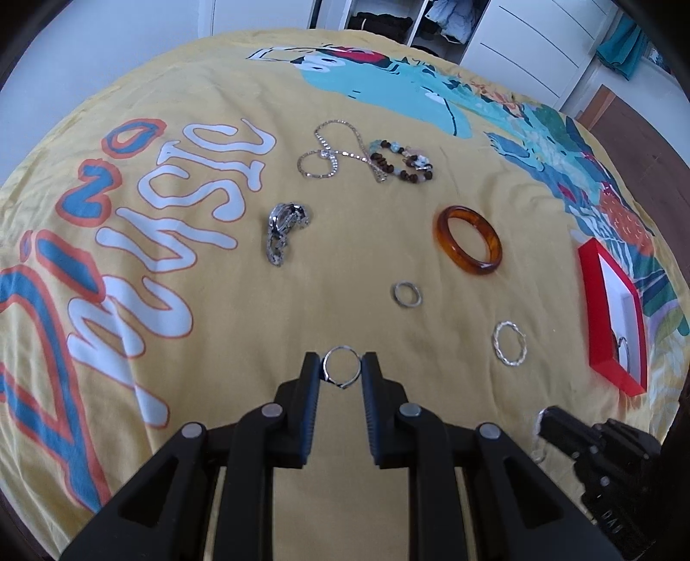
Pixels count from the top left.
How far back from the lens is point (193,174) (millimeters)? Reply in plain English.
The range from the camera to point (193,174) is 189 millimeters.

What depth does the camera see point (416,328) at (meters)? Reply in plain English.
The distance from the camera to point (416,328) is 0.176 meters.

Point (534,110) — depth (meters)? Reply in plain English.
Point (534,110) is at a depth of 0.677 meters.

